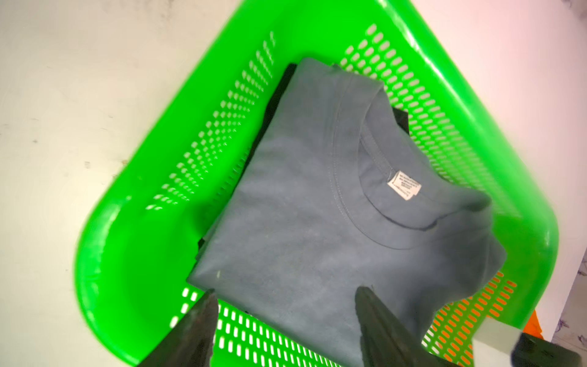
The distance between the lens and the point at x=365, y=123 is 17.8 cm.
From where the picture was taken, the point at x=53, y=233 is about 17.8 cm away.
The camera is separated from the point at x=520, y=170 by 19.1 cm.
